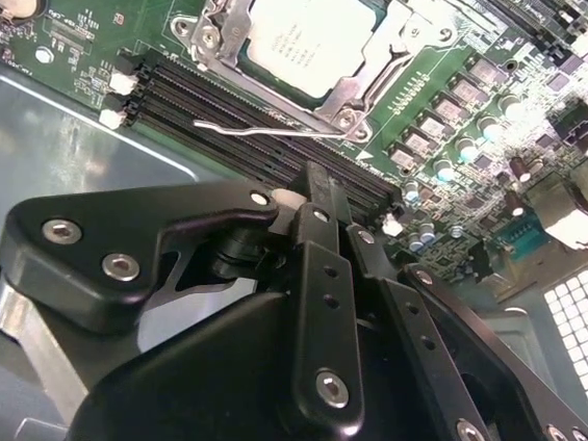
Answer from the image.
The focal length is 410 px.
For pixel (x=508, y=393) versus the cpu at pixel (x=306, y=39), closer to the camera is pixel (x=508, y=393).
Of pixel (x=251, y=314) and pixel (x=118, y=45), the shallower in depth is pixel (x=251, y=314).
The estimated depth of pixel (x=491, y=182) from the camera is 21.4 cm.
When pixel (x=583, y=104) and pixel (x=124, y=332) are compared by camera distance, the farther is pixel (x=583, y=104).
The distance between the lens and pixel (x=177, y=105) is 19.9 cm.
